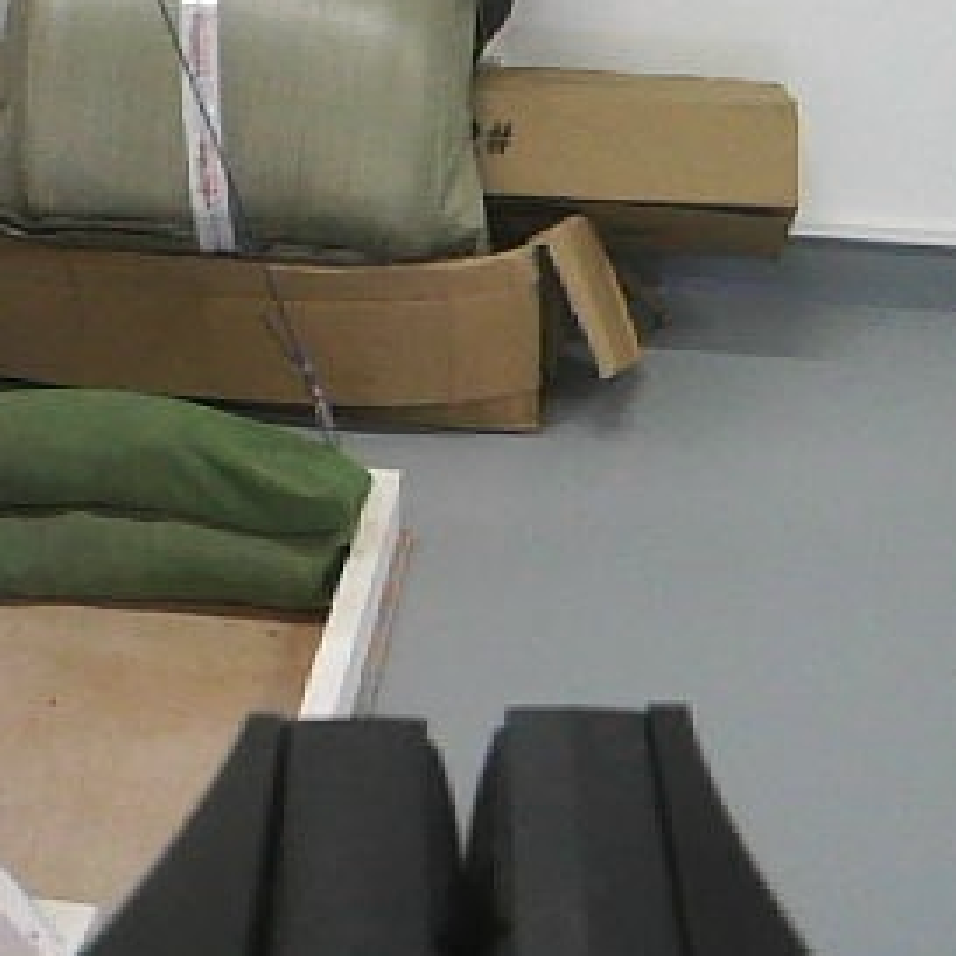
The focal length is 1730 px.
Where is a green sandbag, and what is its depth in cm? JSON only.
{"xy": [50, 449], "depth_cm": 178.6}
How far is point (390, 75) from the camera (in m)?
2.12
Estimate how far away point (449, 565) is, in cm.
196.3
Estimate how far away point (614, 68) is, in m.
2.61
